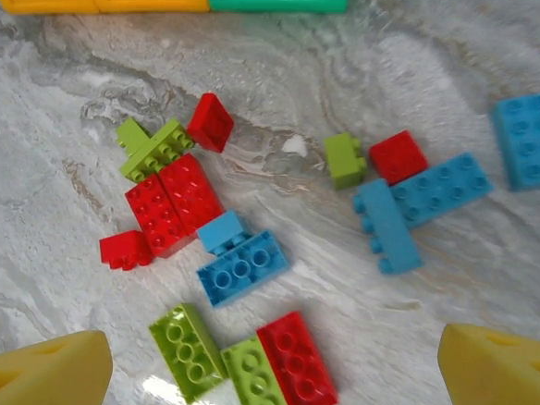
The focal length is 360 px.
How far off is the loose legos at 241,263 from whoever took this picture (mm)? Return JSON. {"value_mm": 268}
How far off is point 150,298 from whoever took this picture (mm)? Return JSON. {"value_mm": 295}
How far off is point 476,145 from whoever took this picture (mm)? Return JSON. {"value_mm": 269}
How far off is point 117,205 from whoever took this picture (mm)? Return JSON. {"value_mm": 325}
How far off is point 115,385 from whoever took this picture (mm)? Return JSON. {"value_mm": 283}
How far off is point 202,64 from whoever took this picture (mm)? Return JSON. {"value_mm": 345}
